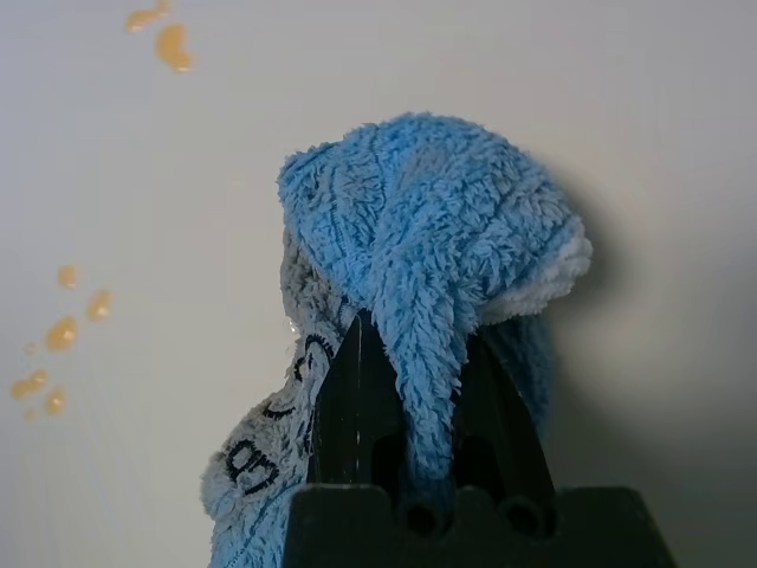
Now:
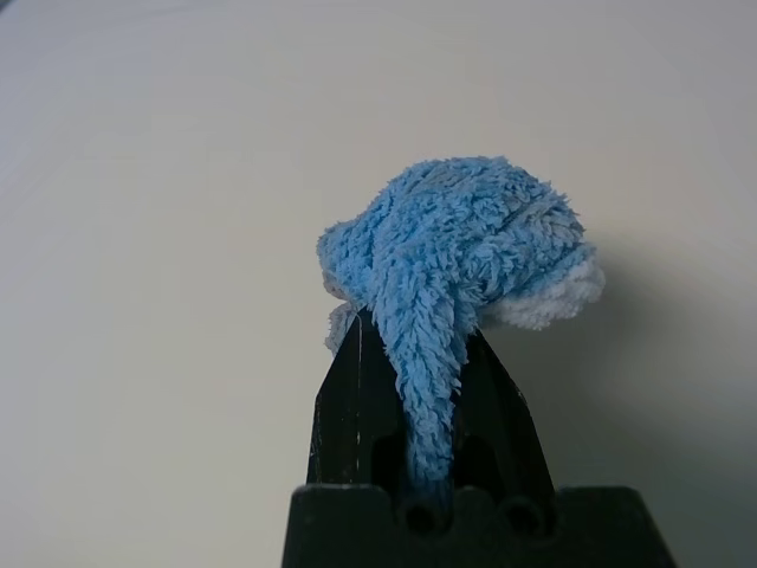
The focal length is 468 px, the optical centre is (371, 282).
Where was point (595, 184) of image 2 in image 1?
out of view
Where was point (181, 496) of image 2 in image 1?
[142, 233]
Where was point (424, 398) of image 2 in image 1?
moved
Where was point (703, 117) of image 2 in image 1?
out of view
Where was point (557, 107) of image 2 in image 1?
out of view
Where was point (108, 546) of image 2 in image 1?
[57, 286]
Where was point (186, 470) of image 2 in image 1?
[150, 202]
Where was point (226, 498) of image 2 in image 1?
[198, 239]
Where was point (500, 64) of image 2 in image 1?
out of view
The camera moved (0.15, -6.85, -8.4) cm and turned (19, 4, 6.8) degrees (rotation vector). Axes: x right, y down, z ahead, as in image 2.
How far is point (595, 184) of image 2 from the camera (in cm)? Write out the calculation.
Same point in image 1: out of view, so can't triangulate
Estimated depth ≈ 25.8 cm
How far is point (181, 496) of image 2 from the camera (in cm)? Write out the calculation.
Same point in image 1: (142, 233)
Lens distortion: small
With the camera's turn undone = (142, 233) rotated by (-19, -4, -6.8) degrees = (97, 423)
Shift in x = 97 − 181 = -84 px
Pixels from centre = 97 − 371 = -274 px
Depth = (focal length × move right − pixels from centre × move ahead) / shift = (468 × 0.15 − (-274) × (-8.4)) / (-84) = (70.2 − 2301.6) / (-84) = -2231.4 / (-84) = 26.6 cm
